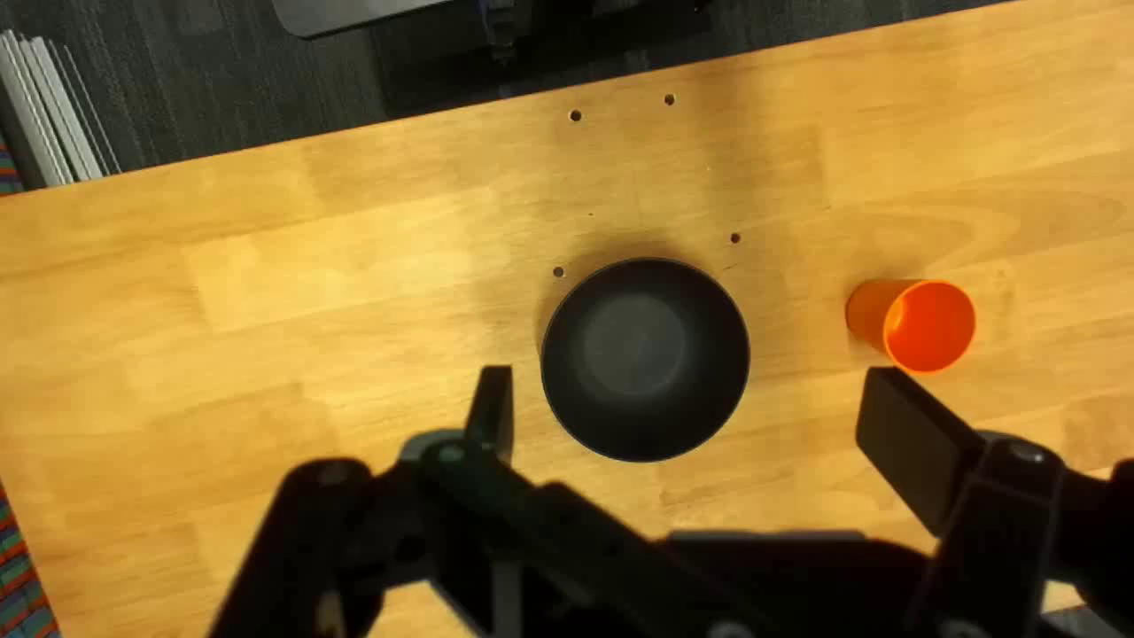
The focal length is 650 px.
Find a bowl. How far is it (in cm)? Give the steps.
Position in the image: (645, 361)
Opposite edges: (540, 360), (750, 360)
Size in the image = 750 - 540 = 210 px
Physical size ≈ 17.3 cm
Depth = focal length × physical size / size in the image = 650 × 17.3 / 210 = 53.5 cm
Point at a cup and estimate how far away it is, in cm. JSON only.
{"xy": [921, 325], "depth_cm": 58.2}
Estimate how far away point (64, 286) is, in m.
0.55
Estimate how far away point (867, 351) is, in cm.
60.8
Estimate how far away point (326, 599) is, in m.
0.08
